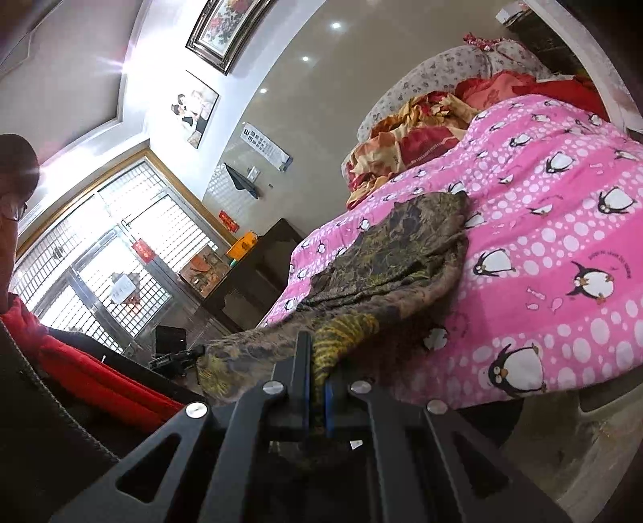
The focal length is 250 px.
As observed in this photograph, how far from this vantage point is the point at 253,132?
178.0 cm

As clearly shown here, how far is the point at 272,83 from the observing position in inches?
54.02

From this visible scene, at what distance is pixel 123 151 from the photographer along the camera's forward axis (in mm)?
2147

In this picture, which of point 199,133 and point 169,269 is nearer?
point 199,133

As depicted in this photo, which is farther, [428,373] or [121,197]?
[121,197]

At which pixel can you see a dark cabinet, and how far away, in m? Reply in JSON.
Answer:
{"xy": [248, 278], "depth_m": 2.113}

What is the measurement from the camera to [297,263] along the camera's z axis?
0.908 metres

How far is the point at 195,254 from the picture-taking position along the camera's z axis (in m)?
2.631

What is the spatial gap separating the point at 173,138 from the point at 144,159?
0.671 m

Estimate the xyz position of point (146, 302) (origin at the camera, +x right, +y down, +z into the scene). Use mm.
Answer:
(-1710, 279, 2149)

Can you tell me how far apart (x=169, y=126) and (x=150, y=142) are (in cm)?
61.0

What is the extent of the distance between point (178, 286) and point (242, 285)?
91.9cm

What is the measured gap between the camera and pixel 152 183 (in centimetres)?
248.0

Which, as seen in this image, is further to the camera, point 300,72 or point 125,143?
point 125,143

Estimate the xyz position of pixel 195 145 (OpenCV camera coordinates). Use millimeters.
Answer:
(-1241, -1378, 2159)

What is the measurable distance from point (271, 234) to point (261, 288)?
1.641 feet

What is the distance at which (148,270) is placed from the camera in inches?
88.16

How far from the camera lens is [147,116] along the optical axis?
203.9cm

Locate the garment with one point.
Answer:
(394, 258)
